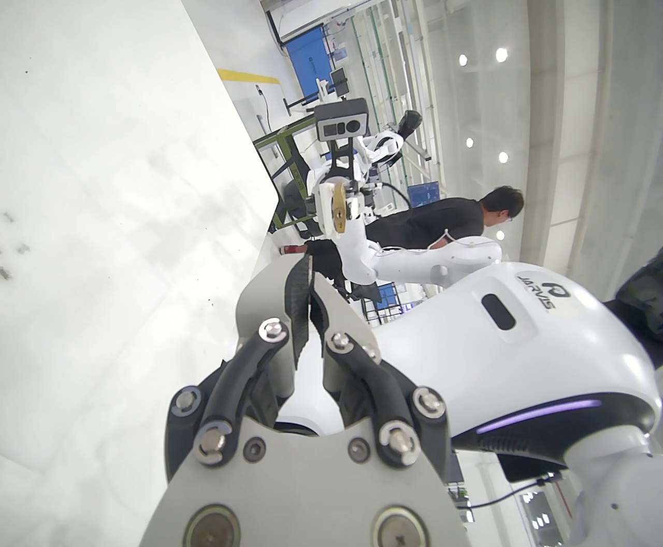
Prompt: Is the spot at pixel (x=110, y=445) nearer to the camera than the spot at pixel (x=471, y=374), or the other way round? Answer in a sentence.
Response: The spot at pixel (x=110, y=445) is closer.

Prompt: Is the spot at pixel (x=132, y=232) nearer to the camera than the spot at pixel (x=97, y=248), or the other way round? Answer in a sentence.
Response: The spot at pixel (x=97, y=248) is closer.

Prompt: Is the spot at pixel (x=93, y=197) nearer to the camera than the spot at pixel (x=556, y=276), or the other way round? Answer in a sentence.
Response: The spot at pixel (x=93, y=197) is closer.

